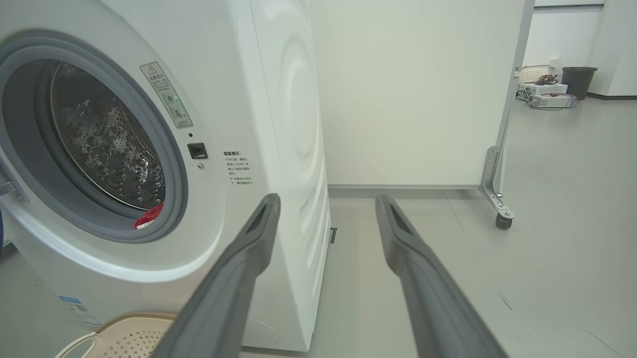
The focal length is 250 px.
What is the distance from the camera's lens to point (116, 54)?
0.284m

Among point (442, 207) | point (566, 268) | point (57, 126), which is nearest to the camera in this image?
point (57, 126)

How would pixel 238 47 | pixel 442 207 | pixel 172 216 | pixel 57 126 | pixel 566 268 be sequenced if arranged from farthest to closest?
pixel 442 207 > pixel 566 268 > pixel 57 126 > pixel 172 216 > pixel 238 47

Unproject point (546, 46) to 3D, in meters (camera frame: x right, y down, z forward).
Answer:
(2.754, -1.783, 2.719)

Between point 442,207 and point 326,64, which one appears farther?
point 442,207

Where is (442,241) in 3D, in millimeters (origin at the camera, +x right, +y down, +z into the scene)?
(433, 152, 825)

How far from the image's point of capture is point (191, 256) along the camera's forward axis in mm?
439

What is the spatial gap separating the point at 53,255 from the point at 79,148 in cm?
25.7

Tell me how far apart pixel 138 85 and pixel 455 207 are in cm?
105.9

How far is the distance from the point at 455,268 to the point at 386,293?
0.236m

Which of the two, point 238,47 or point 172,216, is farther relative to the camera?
point 172,216

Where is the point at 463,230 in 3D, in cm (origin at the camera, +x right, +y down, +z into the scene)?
(52.9, 12.0, 86.2)

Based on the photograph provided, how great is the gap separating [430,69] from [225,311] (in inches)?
37.55

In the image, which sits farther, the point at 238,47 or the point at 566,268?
the point at 566,268

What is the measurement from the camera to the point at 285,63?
1.280ft

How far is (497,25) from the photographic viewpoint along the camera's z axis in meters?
0.710

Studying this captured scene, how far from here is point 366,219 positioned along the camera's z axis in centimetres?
97.4

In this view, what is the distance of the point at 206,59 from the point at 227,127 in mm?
72

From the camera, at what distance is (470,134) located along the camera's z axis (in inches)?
34.41

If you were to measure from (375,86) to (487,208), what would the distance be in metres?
0.652

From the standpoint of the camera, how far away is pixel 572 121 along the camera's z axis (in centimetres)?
190.2

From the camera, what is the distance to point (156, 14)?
246 mm

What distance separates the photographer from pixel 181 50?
25.8 centimetres
